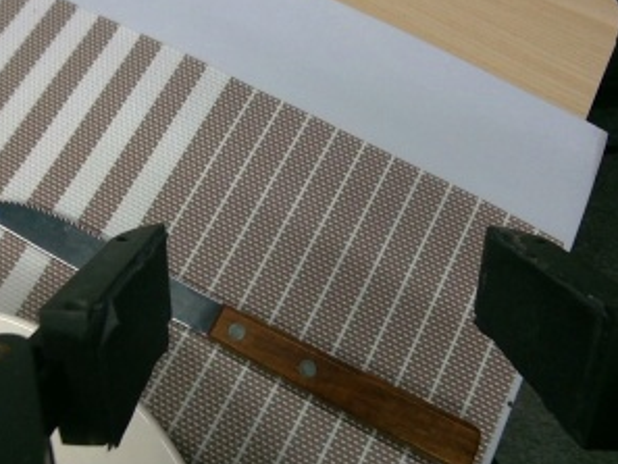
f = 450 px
Prompt: Would you say the point at (479, 238) or the knife at (281, 358) is farther from the camera?
A) the point at (479, 238)
B) the knife at (281, 358)
Response: A

Prompt: distance camera the point at (369, 450)
A) 8.0 centimeters
B) 16.1 centimeters
C) 11.4 centimeters
Response: B

Prompt: Which sits further from the lens, the point at (352, 367) or the point at (440, 80)?
A) the point at (440, 80)
B) the point at (352, 367)
Response: A

Prompt: For this image, determine the depth of the point at (329, 336).
A) 16.9 centimeters
B) 8.0 centimeters
Response: A

Prompt: How far is the point at (80, 7) from where the picture was taken?
A) 5.6 centimeters
B) 8.5 centimeters
C) 12.9 centimeters
D) 19.6 centimeters
Response: D

Prompt: Estimate the real-world distance between the knife at (281, 358) and the point at (269, 96).
A) 10.7 centimeters
B) 16.6 centimeters
Response: A

